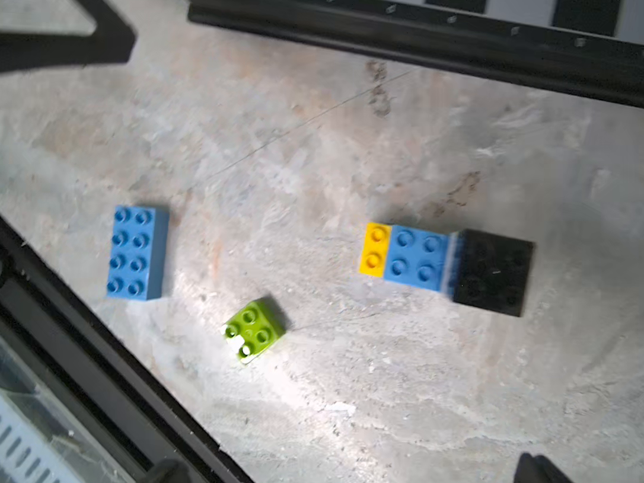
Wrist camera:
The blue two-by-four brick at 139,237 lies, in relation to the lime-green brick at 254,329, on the left side of it in the image.
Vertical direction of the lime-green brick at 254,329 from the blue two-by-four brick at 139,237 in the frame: down
